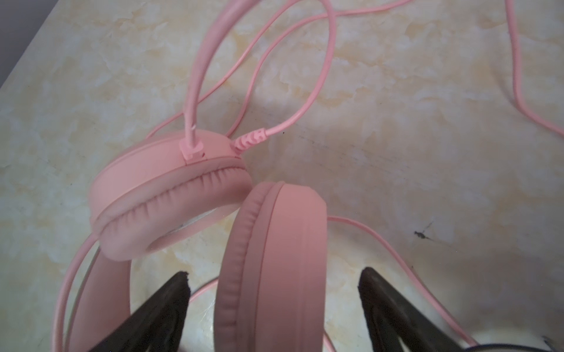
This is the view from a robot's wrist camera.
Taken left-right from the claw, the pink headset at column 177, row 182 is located 2.0 in to the left.
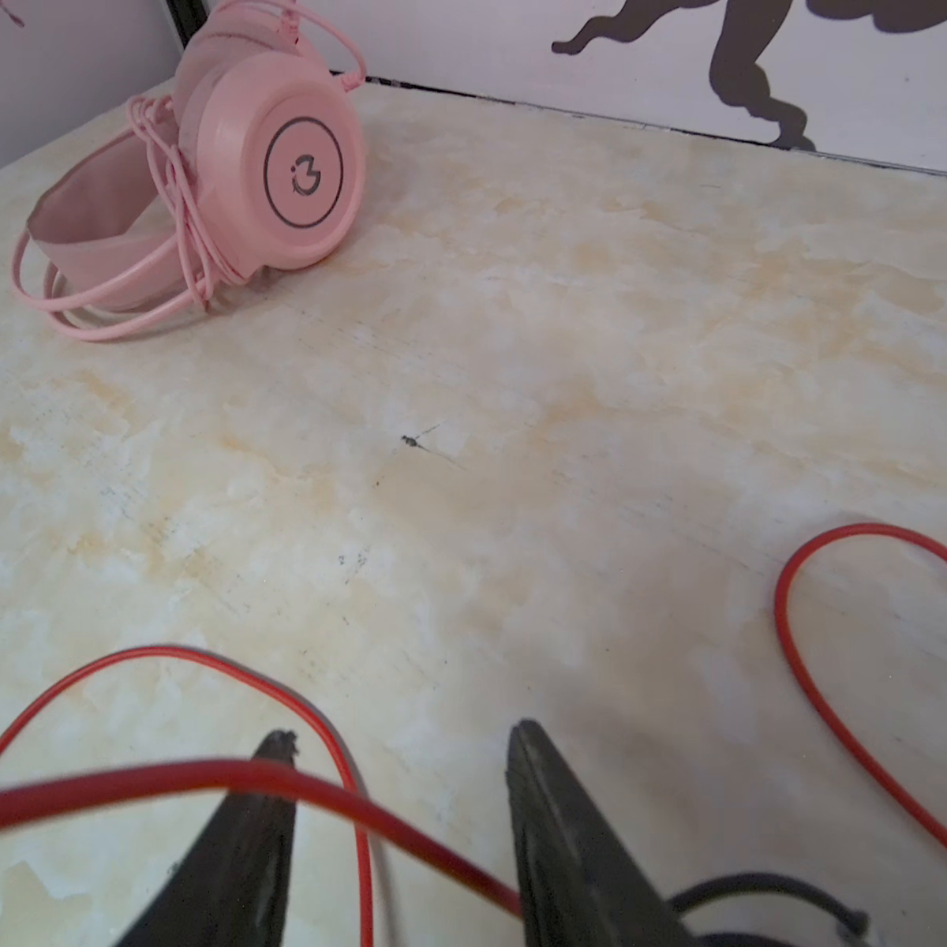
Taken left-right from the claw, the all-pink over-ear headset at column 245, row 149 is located 2.8 in to the left.
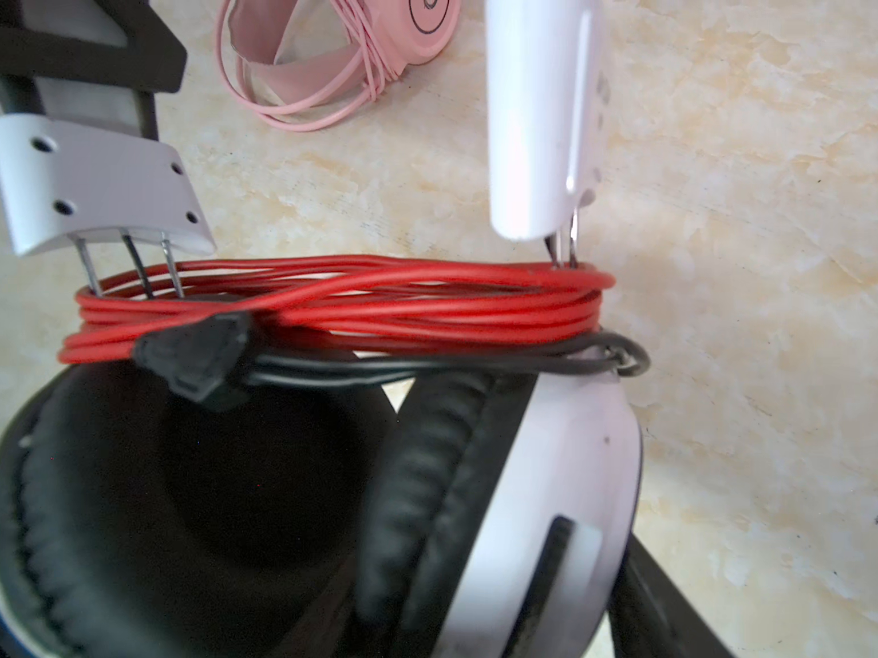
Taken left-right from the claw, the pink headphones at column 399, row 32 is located 2.8 in to the left.
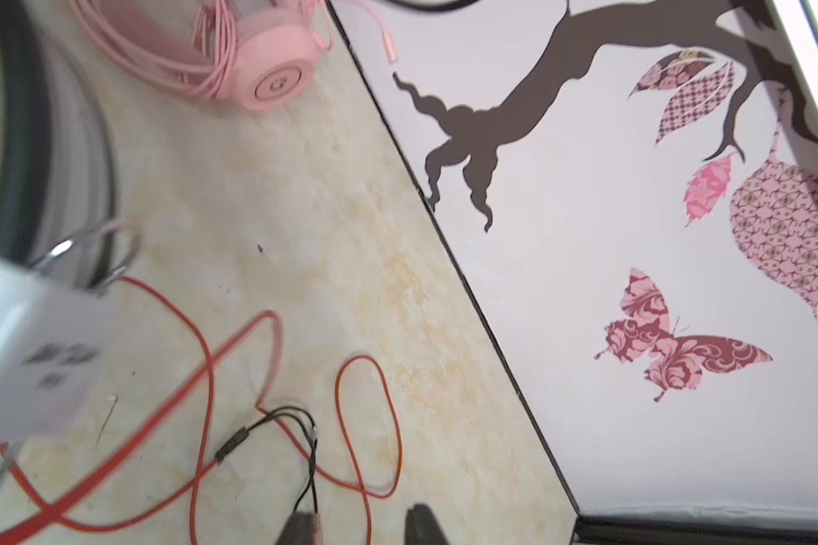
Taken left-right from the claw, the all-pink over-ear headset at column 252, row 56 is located 3.5 in to the left.
